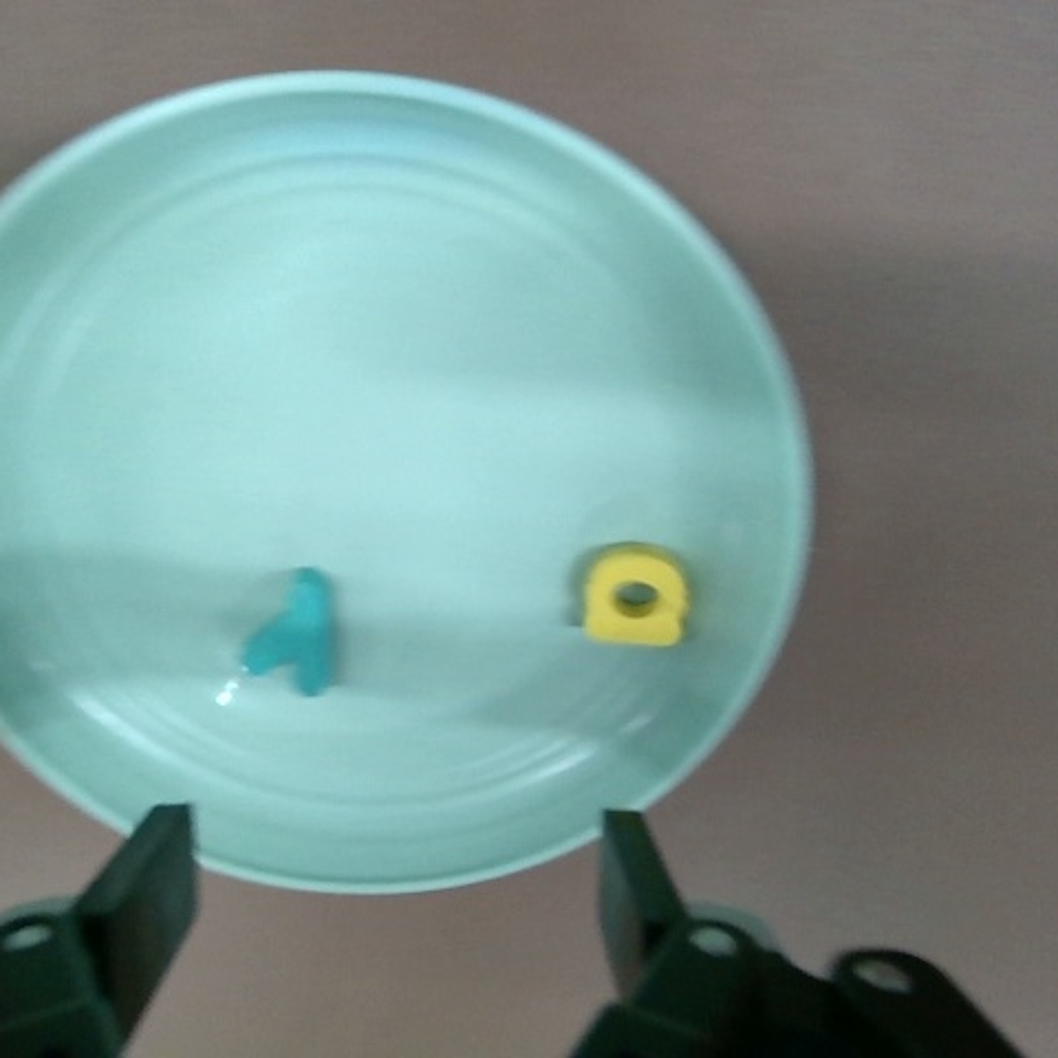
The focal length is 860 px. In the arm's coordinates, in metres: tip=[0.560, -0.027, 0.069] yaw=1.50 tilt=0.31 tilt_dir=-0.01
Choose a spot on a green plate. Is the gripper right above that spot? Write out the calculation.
Green plate: pixel (344, 265)
Where the gripper would land: (409, 658)
Gap right in the picture ≈ -0.010 m
Gap up in the picture ≈ 0.100 m
Picture right, in the arm's axes = (cos(yaw), sin(yaw)) = (cos(1.50), sin(1.50)) = (0.071, 0.997)
Picture up, in the arm's axes = (-sin(yaw), cos(yaw)) = (-0.997, 0.071)
Move = gap right × picture right + gap up × picture up = -0.010 × (0.071, 0.997) + 0.100 × (-0.997, 0.071) = (-0.100, -0.003) m
New position = tip + move = (0.560, -0.027) + (-0.100, -0.003) = (0.460, -0.030) m
Length of the move = √((-0.100)² + (-0.003)²) = 0.100 m
Lined up (within 0.02 m)? 0.100 ≥ 0.02, so no
